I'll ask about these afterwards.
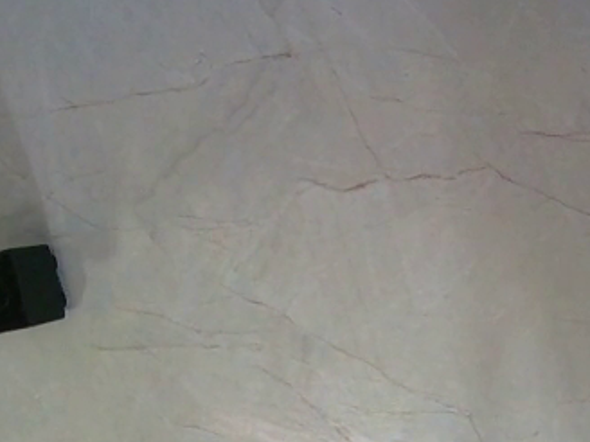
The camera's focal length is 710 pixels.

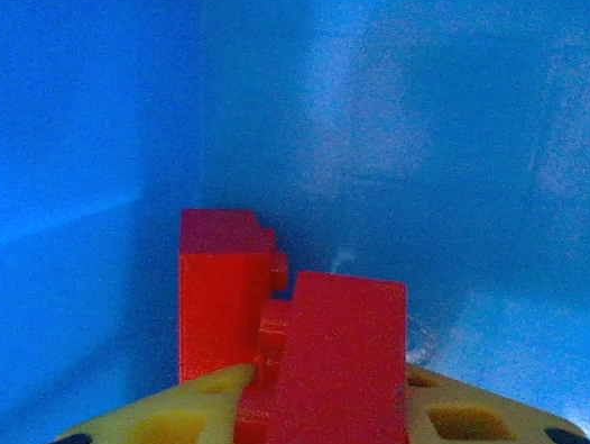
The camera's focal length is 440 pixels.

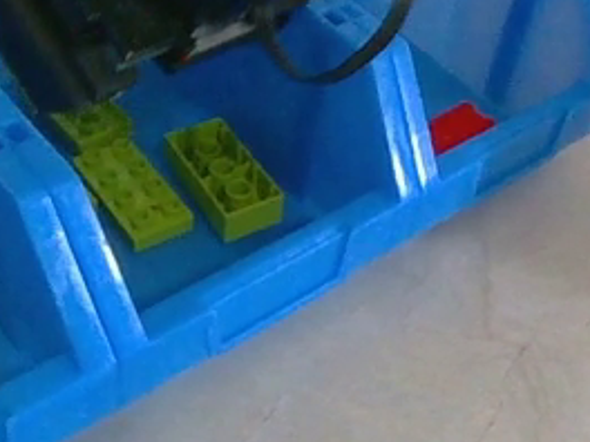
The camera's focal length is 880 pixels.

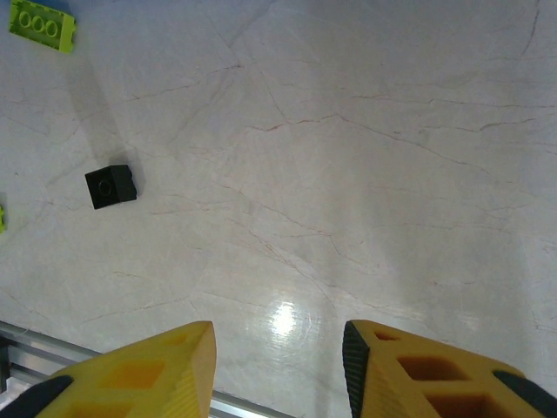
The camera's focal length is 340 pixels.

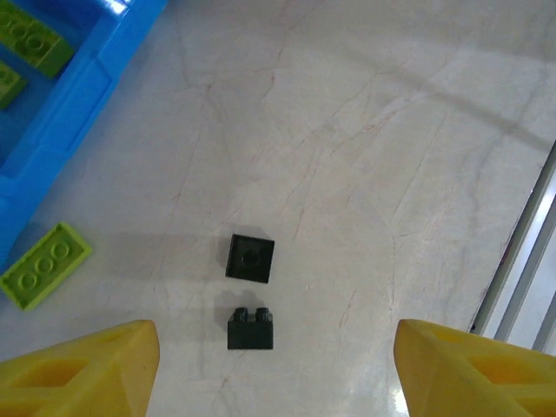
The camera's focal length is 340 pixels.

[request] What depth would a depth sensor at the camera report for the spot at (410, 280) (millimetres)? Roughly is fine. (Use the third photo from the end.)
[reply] Roughly 433 mm.
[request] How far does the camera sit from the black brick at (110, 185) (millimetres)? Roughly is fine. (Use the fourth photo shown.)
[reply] 284 mm.
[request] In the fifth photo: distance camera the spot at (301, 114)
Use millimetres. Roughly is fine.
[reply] Depth: 286 mm.
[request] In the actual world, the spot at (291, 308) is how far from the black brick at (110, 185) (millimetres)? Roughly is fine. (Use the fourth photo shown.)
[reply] Around 180 mm.
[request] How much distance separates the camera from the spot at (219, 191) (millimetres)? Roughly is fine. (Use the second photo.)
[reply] 123 mm or so.
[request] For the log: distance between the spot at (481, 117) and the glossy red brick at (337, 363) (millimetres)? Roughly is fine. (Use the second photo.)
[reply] I'd say 66 mm.
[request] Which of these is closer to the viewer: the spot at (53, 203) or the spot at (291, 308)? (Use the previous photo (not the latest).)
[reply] The closer one is the spot at (291, 308).
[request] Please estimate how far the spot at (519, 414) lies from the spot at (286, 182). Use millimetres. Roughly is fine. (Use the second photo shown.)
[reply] Straight line: 74 mm.
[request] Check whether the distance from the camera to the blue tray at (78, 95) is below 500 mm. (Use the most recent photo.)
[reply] yes
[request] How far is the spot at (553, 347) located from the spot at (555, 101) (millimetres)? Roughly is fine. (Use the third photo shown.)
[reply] Roughly 134 mm.
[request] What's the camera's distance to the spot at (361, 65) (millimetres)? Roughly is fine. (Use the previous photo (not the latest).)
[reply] It's 227 mm away.
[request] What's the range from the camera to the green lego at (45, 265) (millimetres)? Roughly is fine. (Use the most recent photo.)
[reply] It's about 258 mm away.
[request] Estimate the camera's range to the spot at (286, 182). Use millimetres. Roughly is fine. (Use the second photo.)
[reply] The spot at (286, 182) sits about 116 mm away.
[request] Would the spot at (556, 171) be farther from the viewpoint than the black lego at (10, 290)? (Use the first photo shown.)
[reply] no
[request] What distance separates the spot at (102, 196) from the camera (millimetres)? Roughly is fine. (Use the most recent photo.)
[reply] 274 mm or so.
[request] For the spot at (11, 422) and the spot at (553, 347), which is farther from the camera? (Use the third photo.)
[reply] The spot at (553, 347) sits farther back.
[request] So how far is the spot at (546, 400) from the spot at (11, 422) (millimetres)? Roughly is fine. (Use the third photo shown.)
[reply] 224 mm
